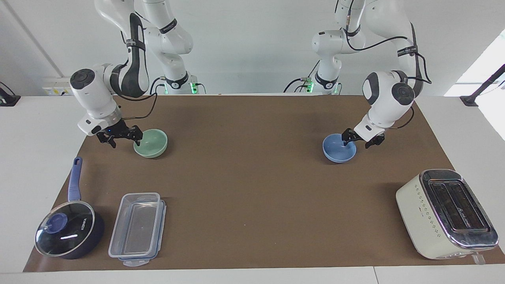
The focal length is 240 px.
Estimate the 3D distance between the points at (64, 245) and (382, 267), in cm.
104.8
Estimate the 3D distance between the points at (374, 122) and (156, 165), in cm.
84.0
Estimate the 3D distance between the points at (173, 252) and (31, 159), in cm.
73.6
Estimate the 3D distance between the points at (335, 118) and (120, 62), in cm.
92.0
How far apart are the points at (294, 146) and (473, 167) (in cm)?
76.2
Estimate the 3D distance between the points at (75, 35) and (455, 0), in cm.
244.2
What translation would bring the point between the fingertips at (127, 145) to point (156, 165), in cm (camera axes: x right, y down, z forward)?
10.1, 8.3, 3.3
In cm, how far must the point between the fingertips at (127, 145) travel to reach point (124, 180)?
13.9
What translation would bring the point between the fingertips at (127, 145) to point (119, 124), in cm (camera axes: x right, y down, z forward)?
4.2, -7.4, -13.2
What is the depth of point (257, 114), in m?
1.18
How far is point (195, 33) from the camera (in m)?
1.62
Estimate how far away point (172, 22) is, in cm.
103.9
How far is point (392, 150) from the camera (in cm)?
106.8
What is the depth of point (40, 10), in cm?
144.9
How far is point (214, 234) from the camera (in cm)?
84.5
